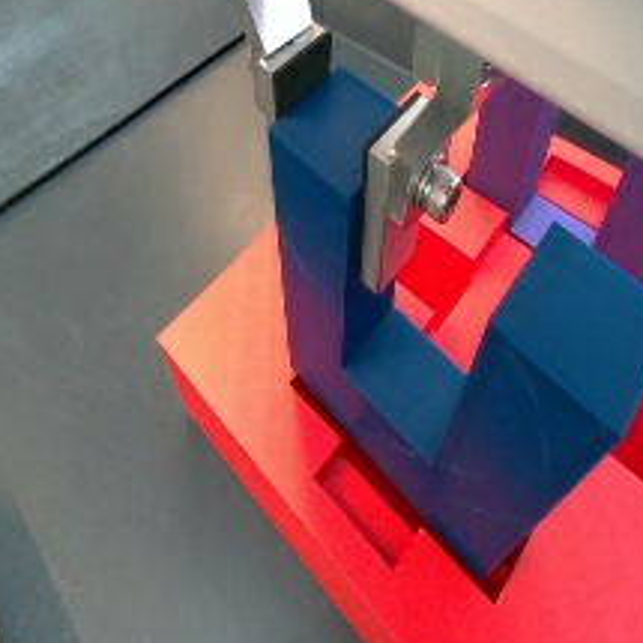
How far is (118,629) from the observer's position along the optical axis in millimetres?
215

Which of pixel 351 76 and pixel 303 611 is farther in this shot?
pixel 303 611

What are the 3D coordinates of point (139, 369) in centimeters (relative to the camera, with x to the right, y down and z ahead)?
(-11.1, 2.2, 28.2)

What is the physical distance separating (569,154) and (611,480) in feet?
0.51

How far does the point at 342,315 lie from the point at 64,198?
299mm

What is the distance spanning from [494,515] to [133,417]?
202 millimetres

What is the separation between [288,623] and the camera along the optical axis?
0.699 ft

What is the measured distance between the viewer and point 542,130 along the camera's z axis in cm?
22.9

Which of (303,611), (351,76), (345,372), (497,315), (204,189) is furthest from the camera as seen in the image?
(204,189)

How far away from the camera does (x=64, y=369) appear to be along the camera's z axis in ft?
0.94

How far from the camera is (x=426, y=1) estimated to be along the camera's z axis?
7.3 cm

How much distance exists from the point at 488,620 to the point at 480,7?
150 millimetres

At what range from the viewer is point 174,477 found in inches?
9.80

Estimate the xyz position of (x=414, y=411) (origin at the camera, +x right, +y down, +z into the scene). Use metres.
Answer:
(0.035, 0.026, 0.179)

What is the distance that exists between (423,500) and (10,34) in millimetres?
407

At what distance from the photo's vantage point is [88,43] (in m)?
0.39

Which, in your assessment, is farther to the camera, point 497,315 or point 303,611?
point 303,611

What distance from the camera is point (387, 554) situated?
18.2cm

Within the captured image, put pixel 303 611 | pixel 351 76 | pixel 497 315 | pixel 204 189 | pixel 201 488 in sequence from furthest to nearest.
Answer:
1. pixel 204 189
2. pixel 201 488
3. pixel 303 611
4. pixel 351 76
5. pixel 497 315

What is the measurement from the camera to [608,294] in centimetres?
11.1

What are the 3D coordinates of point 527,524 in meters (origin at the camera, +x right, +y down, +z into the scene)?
(0.062, 0.046, 0.140)

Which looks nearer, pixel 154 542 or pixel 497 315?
pixel 497 315

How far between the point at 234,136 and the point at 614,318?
13.03 inches
